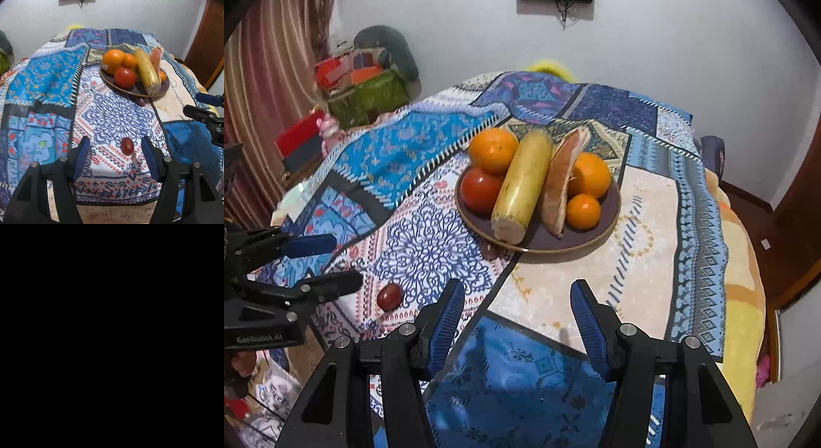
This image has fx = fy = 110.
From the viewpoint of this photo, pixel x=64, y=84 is 0.229 m away.
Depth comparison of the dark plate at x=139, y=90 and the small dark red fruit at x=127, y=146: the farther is the dark plate.
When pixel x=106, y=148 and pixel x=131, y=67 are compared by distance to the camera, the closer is pixel x=106, y=148.
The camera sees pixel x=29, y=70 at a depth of 0.213 m.
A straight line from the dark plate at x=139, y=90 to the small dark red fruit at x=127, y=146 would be 0.139 m long.
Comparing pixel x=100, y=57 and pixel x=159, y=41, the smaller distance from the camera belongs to pixel x=100, y=57.
